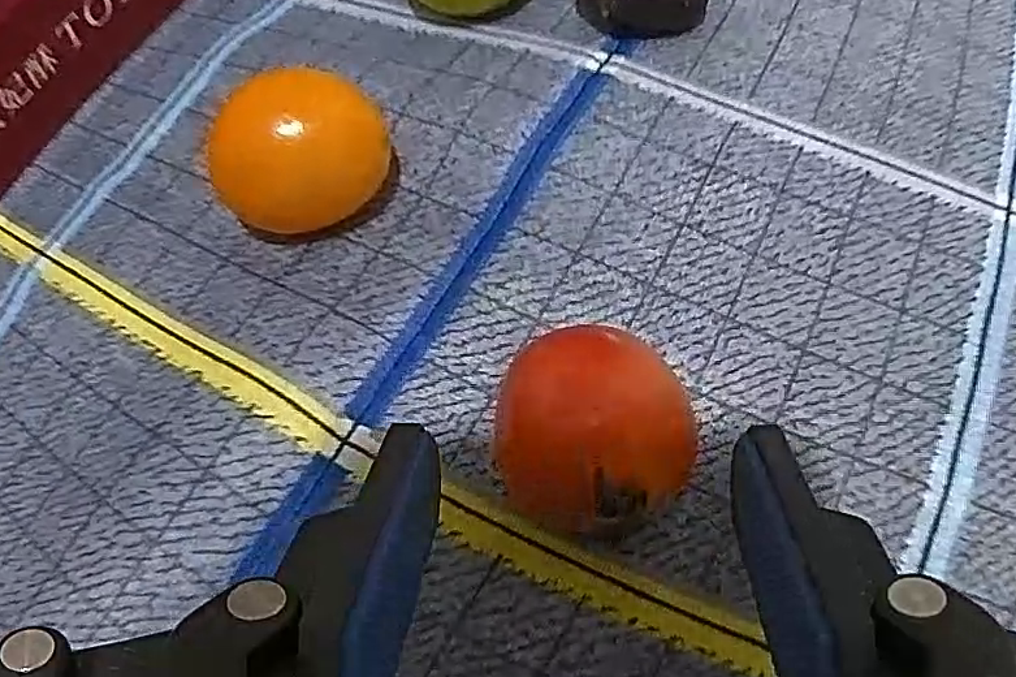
Identify the direction, left or right, in which the glossy round orange fruit located at 299,151 must move to be horizontally centred in the picture.
right

Keeping the glossy round orange fruit located at 299,151 where it is, which way must the small round red tomato-like fruit located at 596,427 be moved to reach it, right or left?
left

if the fingers only open to 2 cm, is the small round red tomato-like fruit located at 596,427 narrow enough for them? Return a boolean.
false

Which way in the image, up or down, should the robot move the glossy round orange fruit located at 299,151 to put it at the small round red tomato-like fruit located at 596,427?
down

